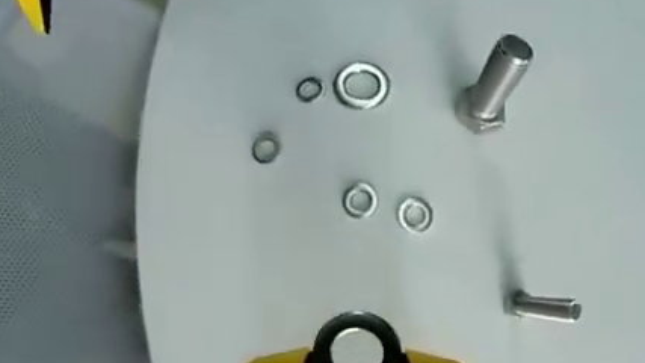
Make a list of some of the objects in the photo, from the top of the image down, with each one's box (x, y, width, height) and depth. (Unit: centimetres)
- large metal bolt: [456, 35, 77, 98], 15.9 cm
- large metal bolt: [509, 290, 73, 32], 14.4 cm

